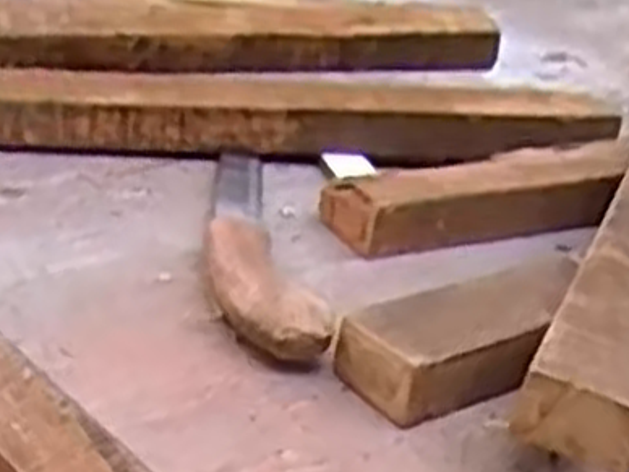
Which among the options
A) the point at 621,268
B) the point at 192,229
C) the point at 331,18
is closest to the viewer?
the point at 621,268

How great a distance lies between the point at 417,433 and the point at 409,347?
0.043 metres

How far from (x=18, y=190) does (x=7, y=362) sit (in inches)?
11.87

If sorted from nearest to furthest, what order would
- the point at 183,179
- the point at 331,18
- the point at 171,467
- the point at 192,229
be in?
the point at 171,467 → the point at 192,229 → the point at 183,179 → the point at 331,18

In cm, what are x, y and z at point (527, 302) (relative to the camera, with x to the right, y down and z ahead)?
(11.4, 3.6, 63.4)

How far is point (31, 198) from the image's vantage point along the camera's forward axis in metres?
0.748

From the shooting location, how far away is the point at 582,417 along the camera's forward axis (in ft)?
1.700

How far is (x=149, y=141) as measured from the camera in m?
0.833

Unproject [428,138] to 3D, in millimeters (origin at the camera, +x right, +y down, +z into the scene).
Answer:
(85, -72, 879)

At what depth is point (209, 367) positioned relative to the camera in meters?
0.604

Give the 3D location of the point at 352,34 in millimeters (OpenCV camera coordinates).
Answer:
(29, -156, 919)

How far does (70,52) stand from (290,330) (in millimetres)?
352

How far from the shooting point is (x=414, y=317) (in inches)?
23.77

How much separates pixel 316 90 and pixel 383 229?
0.570ft

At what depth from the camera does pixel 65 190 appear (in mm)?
768

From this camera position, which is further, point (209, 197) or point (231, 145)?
point (231, 145)

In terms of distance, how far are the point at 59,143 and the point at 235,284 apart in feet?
0.784

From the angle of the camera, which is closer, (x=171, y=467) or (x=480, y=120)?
(x=171, y=467)

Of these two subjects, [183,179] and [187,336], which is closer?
[187,336]

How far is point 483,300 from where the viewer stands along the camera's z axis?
62.7 cm

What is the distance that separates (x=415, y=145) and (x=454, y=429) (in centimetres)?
32.5

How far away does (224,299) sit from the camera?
0.636 m

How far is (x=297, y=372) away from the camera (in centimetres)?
62.1
